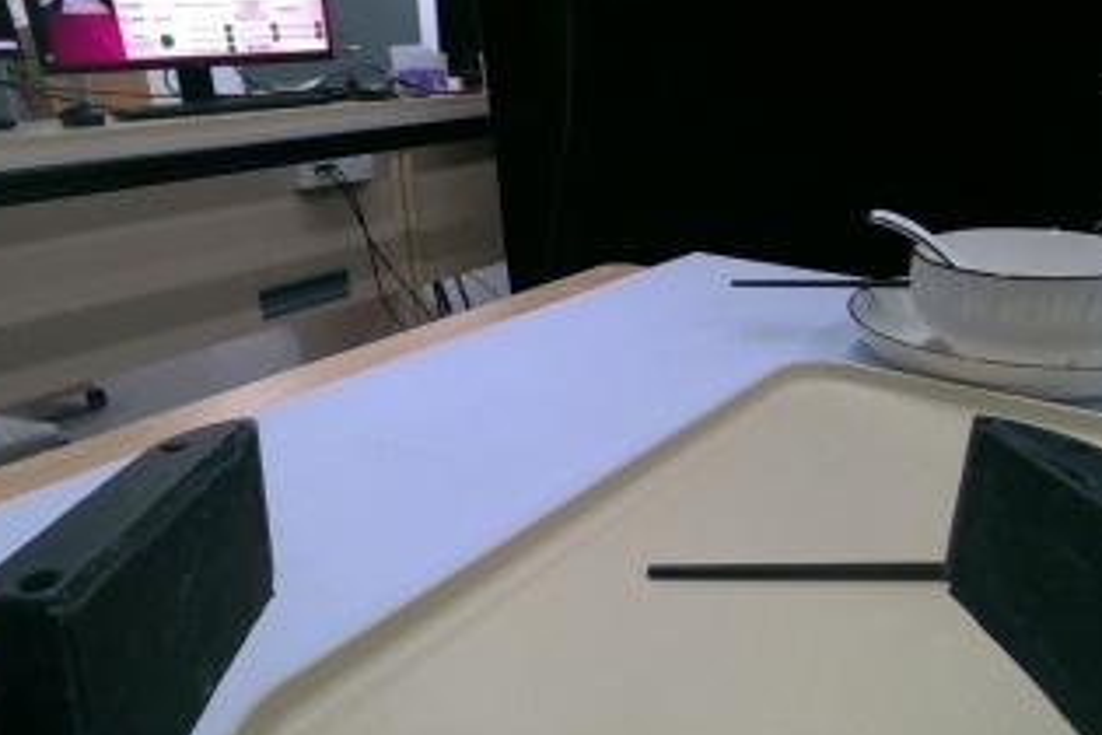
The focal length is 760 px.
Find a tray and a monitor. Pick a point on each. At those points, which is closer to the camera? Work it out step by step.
Tray: pixel (571, 694), depth ≈ 22.8 cm
Monitor: pixel (194, 29), depth ≈ 148.8 cm
Compare the depths: 22.8 < 148.8
Closer to the camera: tray
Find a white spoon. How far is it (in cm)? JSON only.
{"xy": [883, 218], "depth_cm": 44.4}
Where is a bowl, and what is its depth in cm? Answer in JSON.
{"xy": [1040, 299], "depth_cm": 36.4}
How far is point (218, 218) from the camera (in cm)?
137.0
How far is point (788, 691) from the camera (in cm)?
22.5
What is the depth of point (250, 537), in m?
0.091
